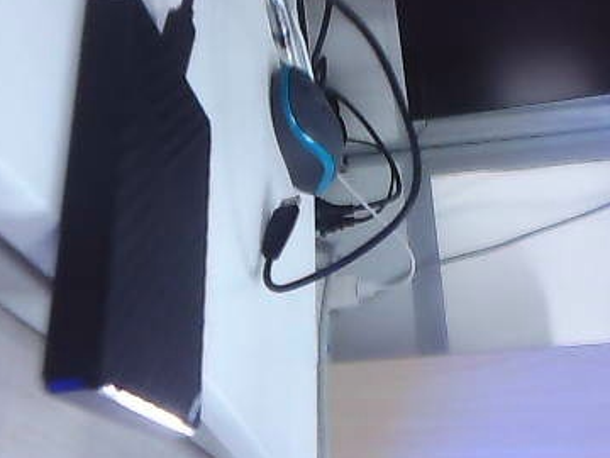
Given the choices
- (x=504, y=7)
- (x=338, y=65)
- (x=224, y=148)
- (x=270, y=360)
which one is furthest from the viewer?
(x=338, y=65)

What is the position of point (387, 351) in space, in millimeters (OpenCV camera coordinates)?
(90, 135, 838)

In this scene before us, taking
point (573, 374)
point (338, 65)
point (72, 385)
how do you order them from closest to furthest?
1. point (72, 385)
2. point (573, 374)
3. point (338, 65)

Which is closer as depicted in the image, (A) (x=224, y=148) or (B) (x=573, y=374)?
(A) (x=224, y=148)

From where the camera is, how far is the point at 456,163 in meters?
0.914

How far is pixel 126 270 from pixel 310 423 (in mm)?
350

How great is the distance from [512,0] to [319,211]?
0.962 feet

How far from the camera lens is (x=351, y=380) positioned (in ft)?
2.319

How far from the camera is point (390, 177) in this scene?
896 millimetres

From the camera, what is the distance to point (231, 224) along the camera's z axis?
0.380m

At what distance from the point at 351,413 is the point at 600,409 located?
8.64 inches

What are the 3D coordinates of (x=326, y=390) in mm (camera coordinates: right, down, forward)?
(19, 147, 698)

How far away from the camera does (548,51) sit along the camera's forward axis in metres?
0.645

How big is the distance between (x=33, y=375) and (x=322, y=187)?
289mm

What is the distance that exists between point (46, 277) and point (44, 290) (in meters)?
0.013

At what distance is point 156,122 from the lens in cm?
24.6

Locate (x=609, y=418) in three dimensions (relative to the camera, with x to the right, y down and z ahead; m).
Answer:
(0.264, 0.164, 0.648)

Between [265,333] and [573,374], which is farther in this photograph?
[573,374]

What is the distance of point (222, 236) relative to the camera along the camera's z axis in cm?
36.3

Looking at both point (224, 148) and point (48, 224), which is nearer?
point (48, 224)

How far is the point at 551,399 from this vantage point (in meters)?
0.665

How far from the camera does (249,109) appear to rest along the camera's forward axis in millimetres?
454

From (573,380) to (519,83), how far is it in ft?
0.891
